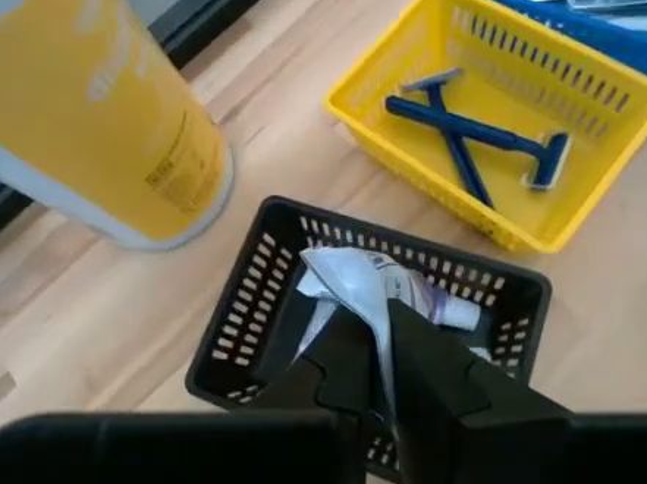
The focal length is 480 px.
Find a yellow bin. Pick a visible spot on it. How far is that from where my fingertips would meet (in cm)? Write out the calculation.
Where the fingertips would meet: at (376, 324), depth: about 11.0 cm
Yellow bin: at (539, 87), depth: about 29.4 cm
Forward = object depth - fingertip depth = 29.4 - 11.0 = 18.4 cm
Right of the fingertips: about 11.9 cm
Down from the fingertips: about -11.5 cm
Total distance = sqrt(forward^2 + right^2 + down^2) = sqrt(18.4^2 + 11.9^2 + (-11.5)^2) = 24.7 cm
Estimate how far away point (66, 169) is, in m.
0.215
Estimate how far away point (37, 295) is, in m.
0.330
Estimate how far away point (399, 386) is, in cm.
8.4
